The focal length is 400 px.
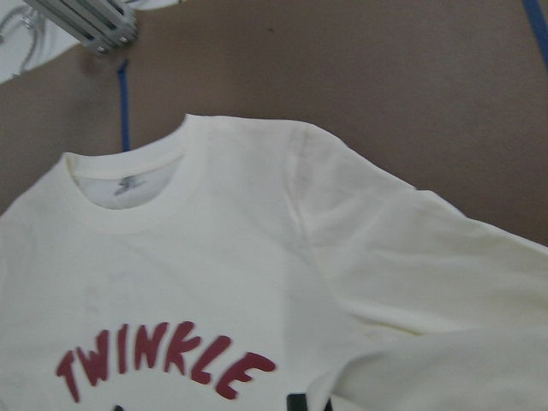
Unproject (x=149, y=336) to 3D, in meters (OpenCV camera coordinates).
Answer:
(-0.116, 0.123, 0.366)

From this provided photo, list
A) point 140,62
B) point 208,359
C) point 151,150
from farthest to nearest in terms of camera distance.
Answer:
1. point 140,62
2. point 151,150
3. point 208,359

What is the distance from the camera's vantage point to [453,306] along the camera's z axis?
28.7 cm

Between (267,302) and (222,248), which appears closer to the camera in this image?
(267,302)

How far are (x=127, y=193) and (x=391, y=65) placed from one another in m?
0.290

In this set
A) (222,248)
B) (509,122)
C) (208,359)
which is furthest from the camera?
(222,248)

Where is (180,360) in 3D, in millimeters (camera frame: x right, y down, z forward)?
(-83, 137, 348)

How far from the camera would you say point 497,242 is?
0.285 meters

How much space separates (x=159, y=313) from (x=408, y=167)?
25.7 centimetres

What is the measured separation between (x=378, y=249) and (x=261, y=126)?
6.25 inches

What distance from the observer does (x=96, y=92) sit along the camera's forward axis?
1.534 feet

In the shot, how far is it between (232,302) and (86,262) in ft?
0.590

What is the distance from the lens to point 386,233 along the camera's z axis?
1.033 ft

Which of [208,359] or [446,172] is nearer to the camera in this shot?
[446,172]

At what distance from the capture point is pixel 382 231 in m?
0.317

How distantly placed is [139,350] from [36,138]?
30.3 cm

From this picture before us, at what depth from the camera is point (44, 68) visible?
1.679 ft

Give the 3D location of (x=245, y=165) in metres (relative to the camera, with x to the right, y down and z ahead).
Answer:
(-0.028, -0.037, 0.375)

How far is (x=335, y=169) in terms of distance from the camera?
34.2 cm

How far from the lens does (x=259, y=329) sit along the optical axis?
1.075 ft

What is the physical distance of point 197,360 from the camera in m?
0.341

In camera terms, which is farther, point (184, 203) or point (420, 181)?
point (184, 203)

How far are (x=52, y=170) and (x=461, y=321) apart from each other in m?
0.454
